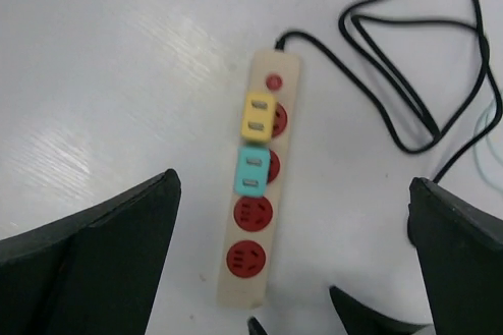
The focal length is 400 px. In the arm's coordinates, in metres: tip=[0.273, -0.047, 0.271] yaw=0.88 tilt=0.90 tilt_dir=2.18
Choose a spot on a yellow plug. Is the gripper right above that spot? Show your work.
Yellow plug: at (261, 104)
Where the gripper would land: (221, 148)
Gap right in the image ~ 0.024 m
Gap up in the image ~ 0.040 m
Image right, in the arm's axes = (cos(yaw), sin(yaw)) = (cos(0.88), sin(0.88)) = (0.637, 0.771)
Image up, in the arm's axes = (-sin(yaw), cos(yaw)) = (-0.771, 0.637)
Move = gap right * image right + gap up * image up = 0.024 * (0.637, 0.771) + 0.040 * (-0.771, 0.637) = (-0.016, 0.044) m
Target = tip + move = (0.273, -0.047) + (-0.016, 0.044) = (0.257, -0.003) m
Distance to move = sqrt((-0.016)**2 + 0.044**2) = 0.047 m
Lined up (within 0.02 m)? 0.047 >= 0.02, so no
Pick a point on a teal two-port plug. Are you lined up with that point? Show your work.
Teal two-port plug: at (254, 162)
Where the gripper would land: (221, 148)
Gap right in the image ~ 0.019 m
Gap up in the image ~ -0.009 m
Image right, in the arm's axes = (cos(yaw), sin(yaw)) = (cos(0.88), sin(0.88)) = (0.637, 0.771)
Image up, in the arm's axes = (-sin(yaw), cos(yaw)) = (-0.771, 0.637)
Move = gap right * image right + gap up * image up = 0.019 * (0.637, 0.771) + (-0.009) * (-0.771, 0.637) = (0.019, 0.009) m
Target = tip + move = (0.273, -0.047) + (0.019, 0.009) = (0.292, -0.038) m
Distance to move = sqrt(0.019**2 + 0.009**2) = 0.021 m
Lined up (within 0.02 m)? 0.021 >= 0.02, so no
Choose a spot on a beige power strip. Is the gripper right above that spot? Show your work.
Beige power strip: at (274, 68)
Where the gripper would land: (221, 148)
Gap right in the image ~ 0.046 m
Gap up in the image ~ 0.077 m
Image right, in the arm's axes = (cos(yaw), sin(yaw)) = (cos(0.88), sin(0.88)) = (0.637, 0.771)
Image up, in the arm's axes = (-sin(yaw), cos(yaw)) = (-0.771, 0.637)
Move = gap right * image right + gap up * image up = 0.046 * (0.637, 0.771) + 0.077 * (-0.771, 0.637) = (-0.030, 0.085) m
Target = tip + move = (0.273, -0.047) + (-0.030, 0.085) = (0.243, 0.038) m
Distance to move = sqrt((-0.030)**2 + 0.085**2) = 0.090 m
Lined up (within 0.02 m)? 0.090 >= 0.02, so no
